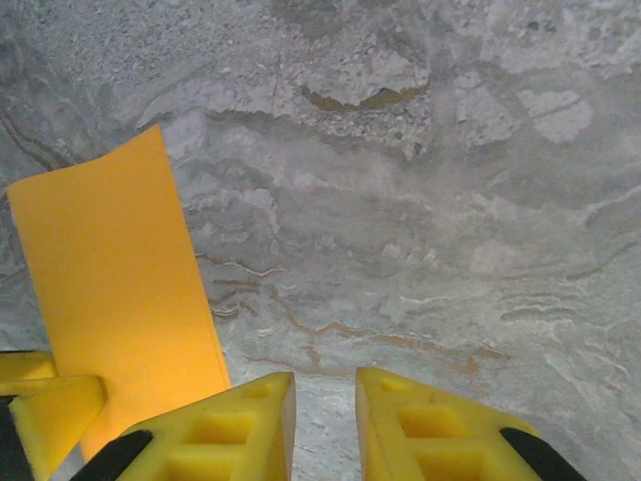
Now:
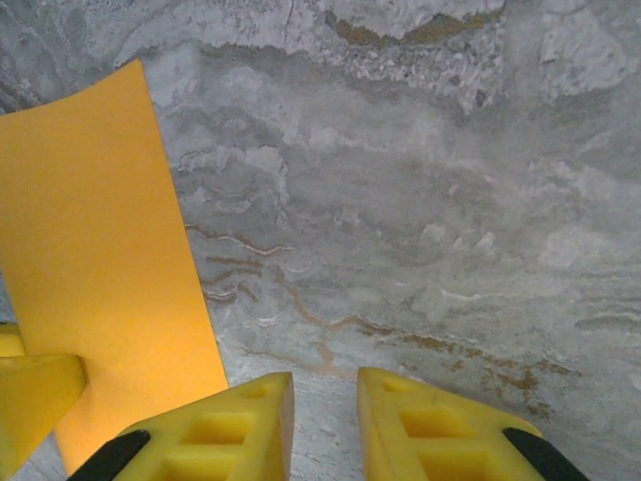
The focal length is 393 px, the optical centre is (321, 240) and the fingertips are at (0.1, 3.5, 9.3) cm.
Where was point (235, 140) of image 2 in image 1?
[235, 184]
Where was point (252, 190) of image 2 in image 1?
[250, 224]
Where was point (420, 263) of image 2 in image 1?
[382, 275]
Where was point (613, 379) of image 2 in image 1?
[532, 358]
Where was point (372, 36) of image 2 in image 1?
[336, 104]
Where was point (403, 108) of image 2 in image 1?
[362, 157]
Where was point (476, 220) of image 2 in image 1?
[422, 240]
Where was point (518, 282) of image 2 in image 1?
[456, 286]
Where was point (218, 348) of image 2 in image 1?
[224, 358]
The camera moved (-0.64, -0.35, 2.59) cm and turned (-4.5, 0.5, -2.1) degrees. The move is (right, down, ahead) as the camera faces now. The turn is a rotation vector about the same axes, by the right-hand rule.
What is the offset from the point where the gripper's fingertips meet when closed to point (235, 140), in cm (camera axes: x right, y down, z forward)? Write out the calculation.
Match in image 1: (235, 184)
Lens distortion: small
Without the rotation = (235, 184) rotated by (4.5, -0.5, 2.1) degrees = (233, 149)
Parallax in y = 149 − 140 = 9 px, too small to triangulate
Depth by eye ≈ 11.4 cm
Right of the camera = (x − centre x) × depth / focal length = (235 − 321) × 11.4 / 393 = -2.5 cm
Down from the camera = (y − centre y) × depth / focal length = (140 − 240) × 11.4 / 393 = -2.9 cm
From the fingertips = (right, down, depth) − fingertips = (-2.5, -2.9, 11.4) − (0.1, 3.5, 9.3) = (-2.6, -6.4, 2.1) cm
Between the fingers? no
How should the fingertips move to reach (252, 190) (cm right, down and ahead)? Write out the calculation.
Match in image 1: (250, 224)
Lens distortion: small
Without the rotation = (250, 224) rotated by (4.5, -0.5, 2.1) degrees = (247, 190)
Parallax in x = 247 − 252 = -5 px, too small to triangulate
Depth by eye ≈ 11.5 cm
Right of the camera = (x − centre x) × depth / focal length = (252 − 321) × 11.5 / 393 = -2.0 cm
Down from the camera = (y − centre y) × depth / focal length = (190 − 240) × 11.5 / 393 = -1.5 cm
From the fingertips = (right, down, depth) − fingertips = (-2.0, -1.5, 11.5) − (0.1, 3.5, 9.3) = (-2.1, -5.0, 2.2) cm
Between the fingers? no
